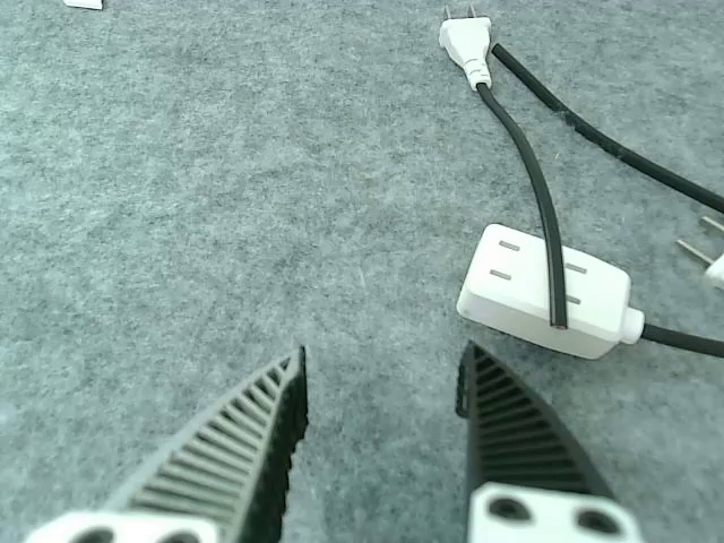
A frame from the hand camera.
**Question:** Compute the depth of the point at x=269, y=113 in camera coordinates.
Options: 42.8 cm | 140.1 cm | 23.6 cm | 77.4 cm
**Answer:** 23.6 cm

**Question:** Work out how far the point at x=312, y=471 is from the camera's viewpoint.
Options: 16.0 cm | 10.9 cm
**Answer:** 16.0 cm

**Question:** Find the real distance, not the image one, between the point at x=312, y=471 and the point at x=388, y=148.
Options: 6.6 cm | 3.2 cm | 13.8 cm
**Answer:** 13.8 cm

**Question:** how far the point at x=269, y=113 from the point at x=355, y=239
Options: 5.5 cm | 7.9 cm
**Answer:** 7.9 cm

